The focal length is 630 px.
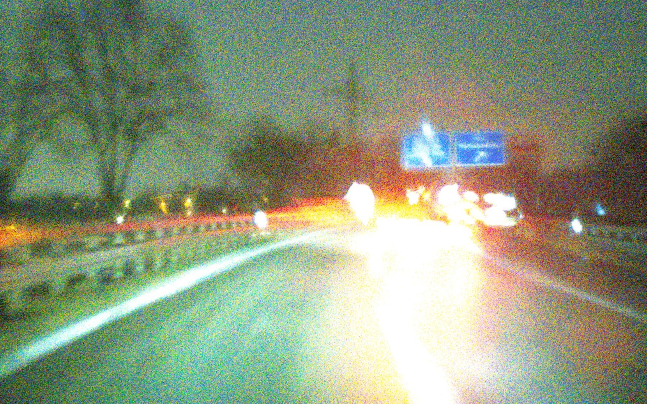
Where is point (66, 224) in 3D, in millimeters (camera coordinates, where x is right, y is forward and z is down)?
(-3975, 9797, 331)

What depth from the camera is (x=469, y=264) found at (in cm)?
1460

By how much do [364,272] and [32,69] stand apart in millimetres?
14503

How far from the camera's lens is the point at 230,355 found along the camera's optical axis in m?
6.55

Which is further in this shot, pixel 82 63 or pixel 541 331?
pixel 82 63

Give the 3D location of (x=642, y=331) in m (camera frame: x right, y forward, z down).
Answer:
(4.17, 8.18, 1.61)

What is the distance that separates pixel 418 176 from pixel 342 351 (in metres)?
54.9

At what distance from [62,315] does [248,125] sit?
3232cm

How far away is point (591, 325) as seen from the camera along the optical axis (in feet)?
27.9

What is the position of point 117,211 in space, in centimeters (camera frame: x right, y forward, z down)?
(-796, 2439, 34)

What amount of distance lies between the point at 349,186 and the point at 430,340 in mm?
54736

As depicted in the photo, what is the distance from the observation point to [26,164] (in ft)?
85.9

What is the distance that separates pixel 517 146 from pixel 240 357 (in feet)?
184

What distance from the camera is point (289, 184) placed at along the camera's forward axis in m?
49.4

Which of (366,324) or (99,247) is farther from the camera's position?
(99,247)

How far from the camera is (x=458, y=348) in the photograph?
7053 mm

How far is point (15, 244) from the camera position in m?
8.36

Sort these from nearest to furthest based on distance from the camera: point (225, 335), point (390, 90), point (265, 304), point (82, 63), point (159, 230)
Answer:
1. point (225, 335)
2. point (265, 304)
3. point (159, 230)
4. point (82, 63)
5. point (390, 90)

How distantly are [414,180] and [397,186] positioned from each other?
1.68 m

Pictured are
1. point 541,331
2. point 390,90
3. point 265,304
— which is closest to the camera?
point 541,331

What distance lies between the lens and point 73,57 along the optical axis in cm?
2119

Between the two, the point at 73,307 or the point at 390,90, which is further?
the point at 390,90

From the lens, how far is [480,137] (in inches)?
2343
